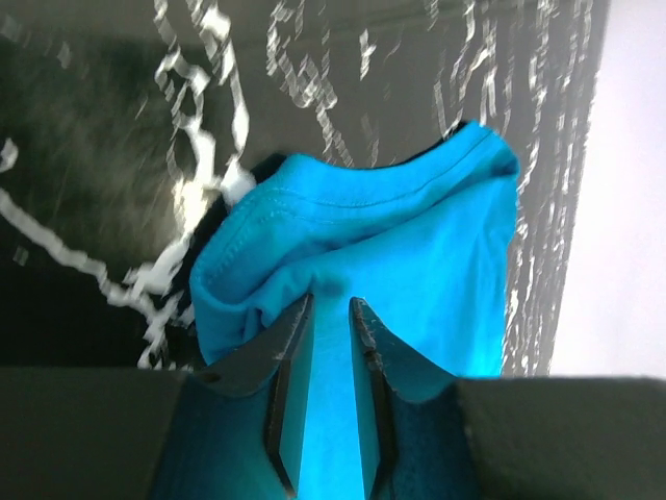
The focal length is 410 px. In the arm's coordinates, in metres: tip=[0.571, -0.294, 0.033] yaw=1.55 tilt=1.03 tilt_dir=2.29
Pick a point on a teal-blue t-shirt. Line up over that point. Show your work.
Teal-blue t-shirt: pixel (410, 236)
Going straight down, the gripper lands at: (320, 303)
Error right in the picture: about 0.058 m
Error up in the picture: about 0.017 m
Picture right, in the arm's axes = (cos(yaw), sin(yaw)) = (cos(1.55), sin(1.55)) = (0.021, 1.000)
Picture up, in the arm's axes = (-sin(yaw), cos(yaw)) = (-1.000, 0.021)
Move = error right * picture right + error up * picture up = 0.058 * (0.021, 1.000) + 0.017 * (-1.000, 0.021) = (-0.016, 0.058) m
New position = tip + move = (0.571, -0.294) + (-0.016, 0.058) = (0.555, -0.236) m
Distance to move = sqrt((-0.016)^2 + 0.058^2) = 0.060 m
Lined up before the move (within 0.02 m)? 0.060 >= 0.02, so no
